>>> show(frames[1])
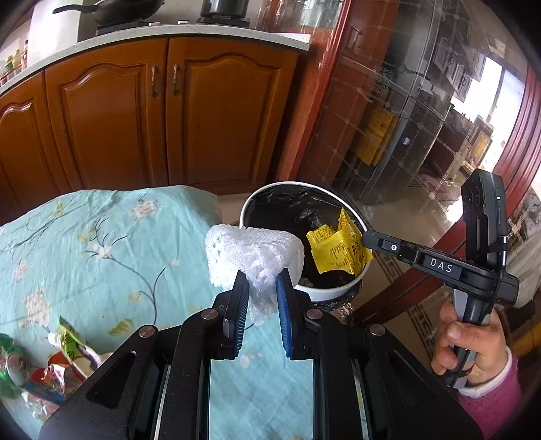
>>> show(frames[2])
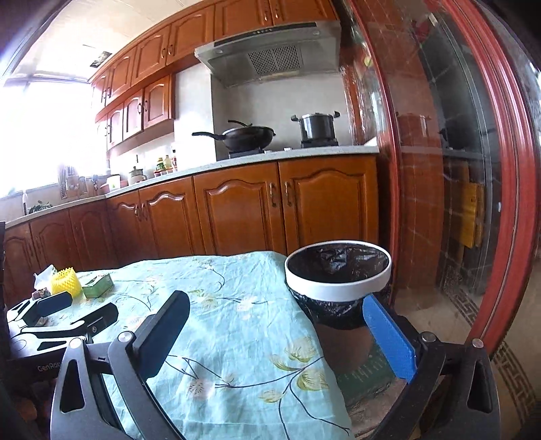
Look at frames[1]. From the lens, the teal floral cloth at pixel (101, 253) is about twenty-three centimetres away.
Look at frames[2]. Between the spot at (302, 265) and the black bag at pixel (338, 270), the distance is eight centimetres.
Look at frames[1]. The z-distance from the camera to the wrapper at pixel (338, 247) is eighteen centimetres.
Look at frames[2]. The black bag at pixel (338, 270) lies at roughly forty-four centimetres from the camera.
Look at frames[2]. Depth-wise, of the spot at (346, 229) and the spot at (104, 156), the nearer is the spot at (346, 229).
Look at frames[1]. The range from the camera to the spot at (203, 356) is six centimetres.
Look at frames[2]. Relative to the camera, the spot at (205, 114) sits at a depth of one hundred twenty-one centimetres.
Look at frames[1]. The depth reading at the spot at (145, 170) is seventy-two centimetres.
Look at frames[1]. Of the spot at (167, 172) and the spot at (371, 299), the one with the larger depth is the spot at (167, 172).
